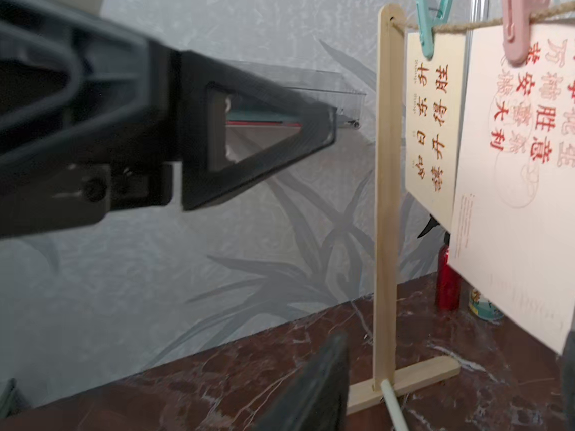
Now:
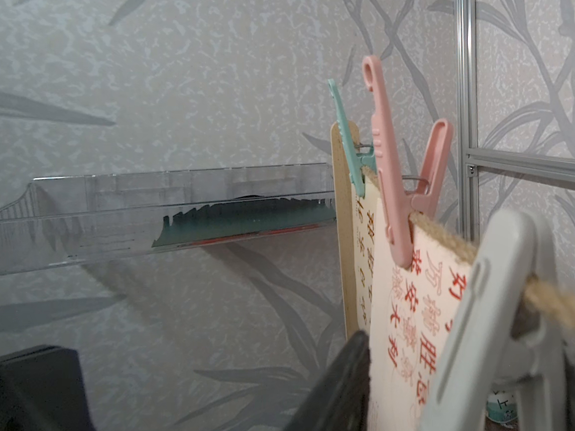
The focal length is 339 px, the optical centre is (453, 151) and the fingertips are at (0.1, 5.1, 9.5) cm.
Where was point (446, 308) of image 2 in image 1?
[570, 73]
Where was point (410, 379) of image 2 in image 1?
[522, 148]
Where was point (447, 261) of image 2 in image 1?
[573, 35]
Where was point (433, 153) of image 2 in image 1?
out of view
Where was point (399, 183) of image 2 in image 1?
out of view
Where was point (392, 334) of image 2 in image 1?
[497, 127]
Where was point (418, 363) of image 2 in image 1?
[532, 131]
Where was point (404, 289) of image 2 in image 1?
[515, 83]
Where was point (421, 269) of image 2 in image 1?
[539, 56]
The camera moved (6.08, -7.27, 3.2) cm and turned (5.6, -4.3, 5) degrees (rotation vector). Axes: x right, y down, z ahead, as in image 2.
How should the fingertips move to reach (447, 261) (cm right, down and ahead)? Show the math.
Same point in image 1: (573, 35)
Lens distortion: small, but non-square pixels can throw off triangulation
Depth ≈ 11.7 cm
Right of the camera ≈ -0.2 cm
Down from the camera ≈ 3.6 cm
From the fingertips = (right, down, depth) - fingertips = (-0.2, 3.6, 11.7) - (0.1, 5.1, 9.5) = (-0.3, -1.5, 2.2) cm
Is that point where the fingertips would close? no
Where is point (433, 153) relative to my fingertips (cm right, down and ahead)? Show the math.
Same point in image 1: out of view, so can't triangulate
Depth ≈ 14.9 cm
Right of the camera = (x - centre x) * depth / focal length = (433 - 453) * 14.9 / 339 = -0.9 cm
Down from the camera = (y - centre y) * depth / focal length = (153 - 151) * 14.9 / 339 = 0.1 cm
From the fingertips = (right, down, depth) - fingertips = (-0.9, 0.1, 14.9) - (0.1, 5.1, 9.5) = (-1.0, -5.0, 5.4) cm
Is that point where the fingertips would close? no
